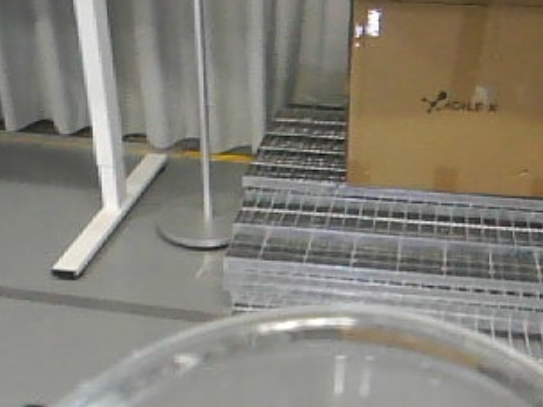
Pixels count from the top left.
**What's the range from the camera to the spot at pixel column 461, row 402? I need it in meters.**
0.105 meters

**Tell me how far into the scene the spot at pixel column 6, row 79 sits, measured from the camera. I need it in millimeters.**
2704 millimeters

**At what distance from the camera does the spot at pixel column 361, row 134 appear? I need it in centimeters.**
197.7 centimeters

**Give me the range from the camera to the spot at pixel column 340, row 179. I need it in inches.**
82.7 inches

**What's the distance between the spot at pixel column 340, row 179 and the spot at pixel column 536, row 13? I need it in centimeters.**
58.9 centimeters

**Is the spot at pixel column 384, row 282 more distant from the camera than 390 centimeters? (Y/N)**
N

